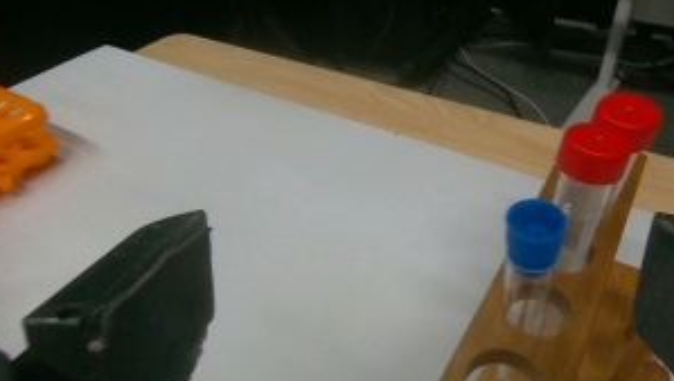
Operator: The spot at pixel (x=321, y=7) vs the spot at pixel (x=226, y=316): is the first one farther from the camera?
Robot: Yes
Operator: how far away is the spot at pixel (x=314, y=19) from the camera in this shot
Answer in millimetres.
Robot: 1583 millimeters
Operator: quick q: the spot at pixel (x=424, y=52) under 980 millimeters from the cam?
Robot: No
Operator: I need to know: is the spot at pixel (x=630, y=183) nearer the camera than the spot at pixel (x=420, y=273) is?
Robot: Yes
